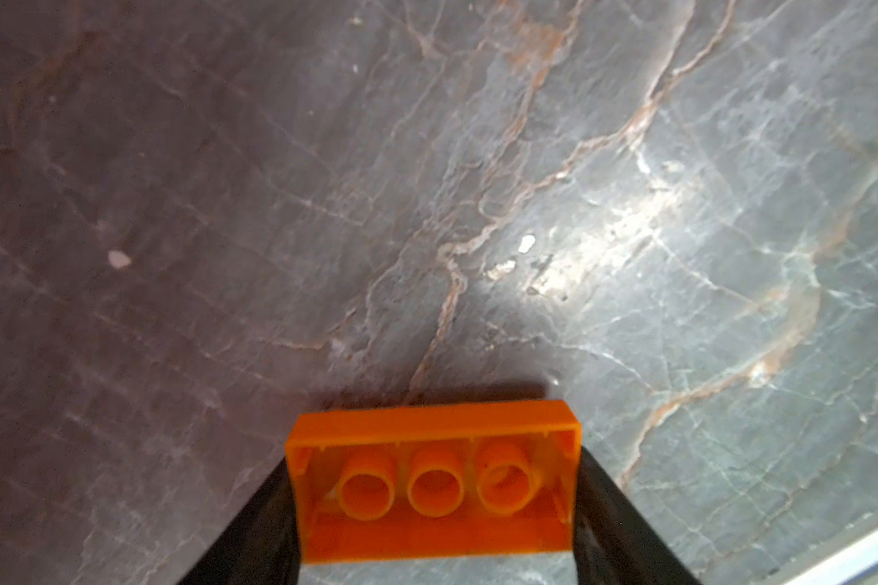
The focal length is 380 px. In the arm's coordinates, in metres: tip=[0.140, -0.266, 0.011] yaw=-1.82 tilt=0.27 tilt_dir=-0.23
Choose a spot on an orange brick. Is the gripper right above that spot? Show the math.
Orange brick: pixel (433, 482)
Where the gripper would land: (431, 472)
Error right in the image ≈ 0.000 m
Error up in the image ≈ 0.002 m
Image right, in the arm's axes = (cos(yaw), sin(yaw)) = (cos(-1.82), sin(-1.82)) = (-0.247, -0.969)
Image up, in the arm's axes = (-sin(yaw), cos(yaw)) = (0.969, -0.247)
Move = error right * image right + error up * image up = 0.000 * (-0.247, -0.969) + 0.002 * (0.969, -0.247) = (0.002, 0.000) m
Target = tip + move = (0.140, -0.266) + (0.002, 0.000) = (0.142, -0.266) m
Length of the move = sqrt(0.002^2 + 0.000^2) = 0.002 m
Lined up (within 0.02 m)? 0.002 < 0.02, so yes
